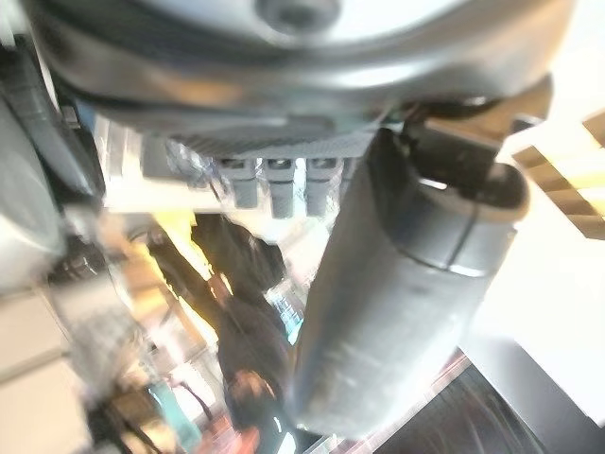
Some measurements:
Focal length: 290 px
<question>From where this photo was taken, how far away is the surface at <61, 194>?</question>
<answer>about 278 millimeters</answer>
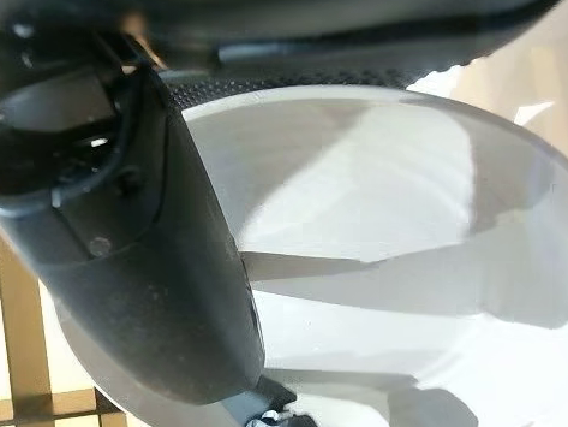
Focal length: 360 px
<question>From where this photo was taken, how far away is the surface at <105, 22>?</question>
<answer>about 47 millimeters</answer>
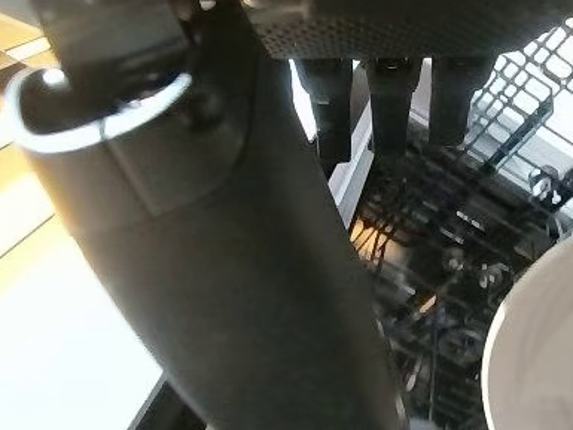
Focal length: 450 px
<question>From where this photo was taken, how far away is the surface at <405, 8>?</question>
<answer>about 61 millimeters</answer>
